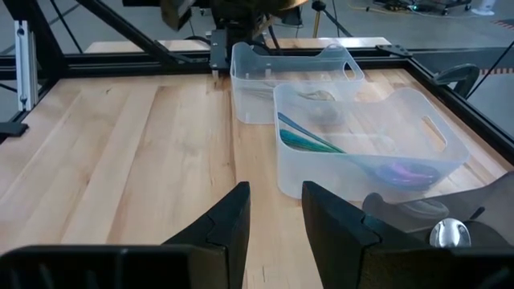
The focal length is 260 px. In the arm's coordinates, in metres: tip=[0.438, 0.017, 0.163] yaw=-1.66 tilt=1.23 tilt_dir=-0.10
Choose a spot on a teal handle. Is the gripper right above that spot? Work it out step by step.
Teal handle: at (300, 140)
Spot straight below the gripper: below the image
Offset right in the image ≈ 0.058 m
Offset up in the image ≈ 0.223 m
Image right, in the arm's axes = (cos(yaw), sin(yaw)) = (cos(-1.66), sin(-1.66)) = (-0.089, -0.996)
Image up, in the arm's axes = (-sin(yaw), cos(yaw)) = (0.996, -0.089)
Move = offset right * image right + offset up * image up = 0.058 * (-0.089, -0.996) + 0.223 * (0.996, -0.089) = (0.217, -0.078) m
New position = tip + move = (0.438, 0.017) + (0.217, -0.078) = (0.655, -0.061) m
Length of the move = sqrt(0.217^2 + (-0.078)^2) = 0.231 m
Lined up (within 0.02 m)? 0.231 >= 0.02, so no
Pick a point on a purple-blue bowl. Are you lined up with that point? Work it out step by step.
Purple-blue bowl: at (405, 170)
Spot straight below the gripper: below the image
Offset right in the image ≈ 0.147 m
Offset up in the image ≈ 0.116 m
Image right, in the arm's axes = (cos(yaw), sin(yaw)) = (cos(-1.66), sin(-1.66)) = (-0.089, -0.996)
Image up, in the arm's axes = (-sin(yaw), cos(yaw)) = (0.996, -0.089)
Move = offset right * image right + offset up * image up = 0.147 * (-0.089, -0.996) + 0.116 * (0.996, -0.089) = (0.102, -0.157) m
New position = tip + move = (0.438, 0.017) + (0.102, -0.157) = (0.540, -0.140) m
Length of the move = sqrt(0.102^2 + (-0.157)^2) = 0.187 m
Lined up (within 0.02 m)? 0.187 >= 0.02, so no
